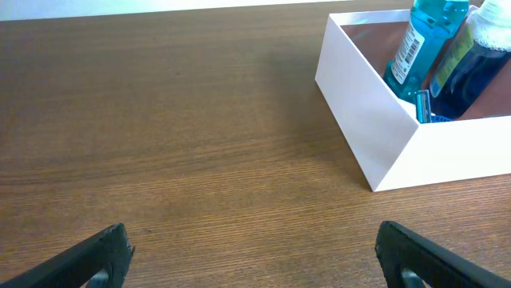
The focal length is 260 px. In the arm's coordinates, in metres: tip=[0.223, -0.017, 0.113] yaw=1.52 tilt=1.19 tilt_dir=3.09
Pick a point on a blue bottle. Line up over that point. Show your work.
Blue bottle: pixel (437, 16)
Where the gripper would land: below the image
Error right in the image ≈ 0.169 m
Error up in the image ≈ 0.215 m
Image right, in the arm's axes = (cos(yaw), sin(yaw)) = (cos(1.52), sin(1.52)) = (0.051, 0.999)
Image up, in the arm's axes = (-sin(yaw), cos(yaw)) = (-0.999, 0.051)
Move = error right × image right + error up × image up = 0.169 × (0.051, 0.999) + 0.215 × (-0.999, 0.051) = (-0.206, 0.180) m
Goal = tip + move = (0.223, -0.017) + (-0.206, 0.180) = (0.017, 0.163) m
Distance to move = √((-0.206)² + 0.180²) = 0.274 m
Lined up to begin with (within 0.02 m)? 0.274 ≥ 0.02, so no
